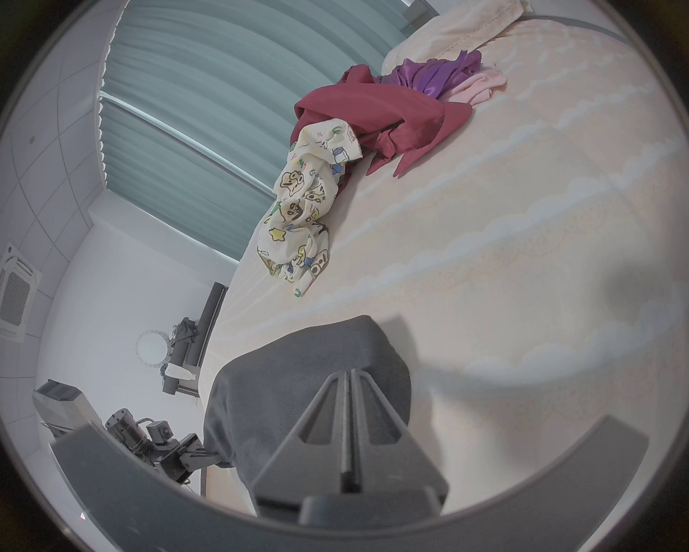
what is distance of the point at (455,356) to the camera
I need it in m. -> Along the camera's viewing axis, the point at (455,356) is 0.085 m out.
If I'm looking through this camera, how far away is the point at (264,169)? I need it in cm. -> The point at (264,169) lies at roughly 143.9 cm from the camera.
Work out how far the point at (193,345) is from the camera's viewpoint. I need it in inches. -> The range from the camera to the point at (193,345) is 75.2 in.
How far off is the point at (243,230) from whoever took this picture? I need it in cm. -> The distance between the lens and the point at (243,230) is 213.0 cm.
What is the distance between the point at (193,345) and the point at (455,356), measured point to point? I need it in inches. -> A string stretched from the point at (193,345) to the point at (455,356) would measure 111.6 in.
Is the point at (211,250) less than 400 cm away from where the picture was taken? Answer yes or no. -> yes
